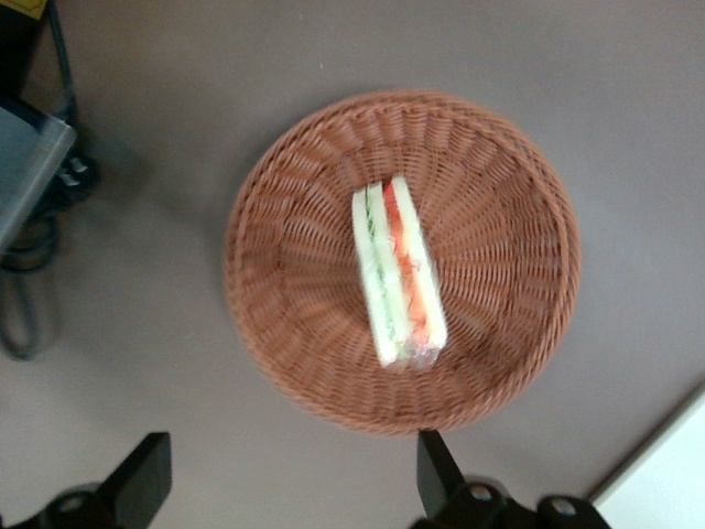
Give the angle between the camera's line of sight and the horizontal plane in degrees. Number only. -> 78
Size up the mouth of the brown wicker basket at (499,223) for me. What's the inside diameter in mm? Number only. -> 273
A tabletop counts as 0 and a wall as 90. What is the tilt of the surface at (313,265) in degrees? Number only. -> 7
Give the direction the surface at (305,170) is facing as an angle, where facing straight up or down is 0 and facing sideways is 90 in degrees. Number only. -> 47
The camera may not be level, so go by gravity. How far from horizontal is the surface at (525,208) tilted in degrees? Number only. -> 45
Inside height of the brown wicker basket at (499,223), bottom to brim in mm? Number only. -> 37
